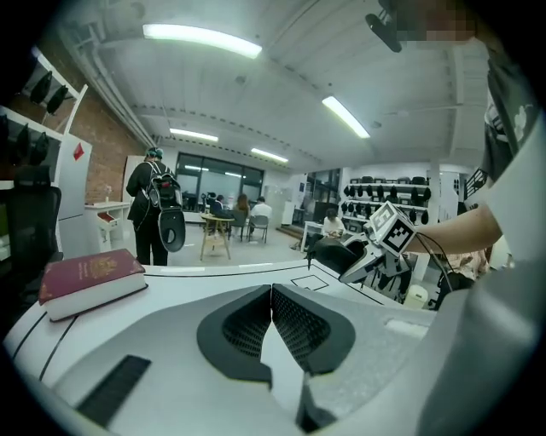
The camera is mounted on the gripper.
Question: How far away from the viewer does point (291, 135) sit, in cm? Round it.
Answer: 298

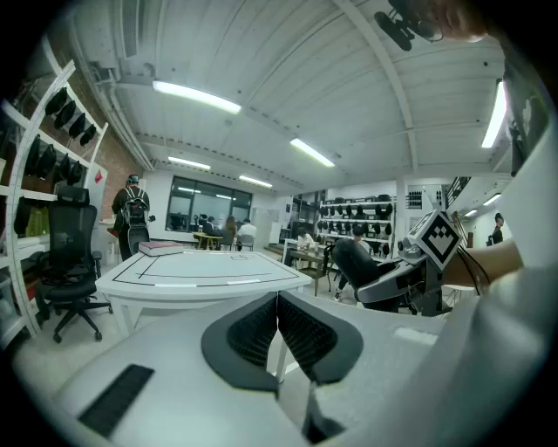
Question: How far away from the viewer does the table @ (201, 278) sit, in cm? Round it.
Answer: 43

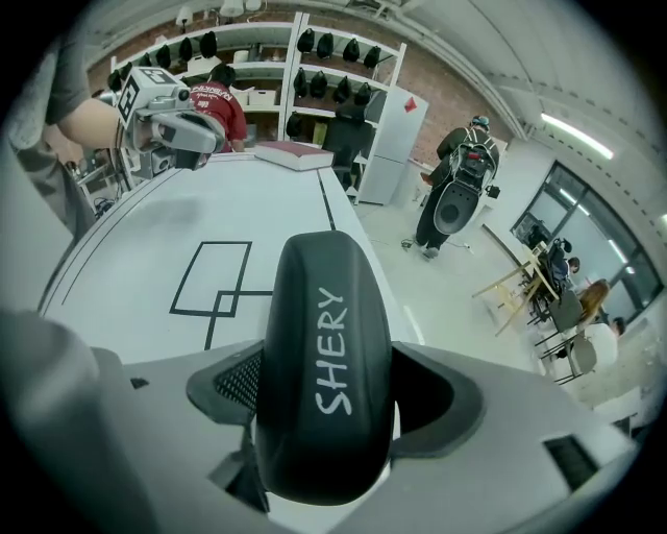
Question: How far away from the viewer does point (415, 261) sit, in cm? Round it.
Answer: 158

